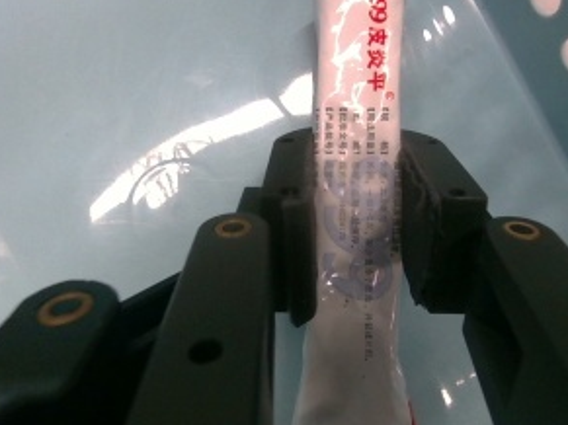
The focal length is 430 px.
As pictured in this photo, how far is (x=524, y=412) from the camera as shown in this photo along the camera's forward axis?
2.22 inches

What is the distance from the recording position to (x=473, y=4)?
106mm

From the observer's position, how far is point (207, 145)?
4.38 inches

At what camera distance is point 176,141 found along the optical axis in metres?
0.112

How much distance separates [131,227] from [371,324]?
0.065 m

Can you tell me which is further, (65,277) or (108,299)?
(65,277)

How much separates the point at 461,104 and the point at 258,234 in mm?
69

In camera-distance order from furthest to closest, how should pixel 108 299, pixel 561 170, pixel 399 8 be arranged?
pixel 561 170 > pixel 399 8 > pixel 108 299

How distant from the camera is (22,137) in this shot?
11.5 centimetres

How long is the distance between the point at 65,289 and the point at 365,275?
0.183ft

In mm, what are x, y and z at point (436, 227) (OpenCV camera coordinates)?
(27, 3, 73)

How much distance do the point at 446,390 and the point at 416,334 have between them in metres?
0.017

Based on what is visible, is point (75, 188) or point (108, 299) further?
point (75, 188)

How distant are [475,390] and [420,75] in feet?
0.280

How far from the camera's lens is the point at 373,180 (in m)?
0.089

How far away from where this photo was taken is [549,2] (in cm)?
8.5

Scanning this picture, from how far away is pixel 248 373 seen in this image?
0.049 meters

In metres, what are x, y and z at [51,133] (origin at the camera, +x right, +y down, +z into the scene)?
(-0.059, -0.020, 0.114)

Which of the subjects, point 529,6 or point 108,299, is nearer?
point 108,299

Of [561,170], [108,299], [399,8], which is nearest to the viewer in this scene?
[108,299]

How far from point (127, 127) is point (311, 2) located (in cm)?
5.7

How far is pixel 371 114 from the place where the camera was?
0.088 m

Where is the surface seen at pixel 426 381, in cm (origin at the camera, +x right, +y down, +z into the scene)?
(3.8, 4.5, 11.1)
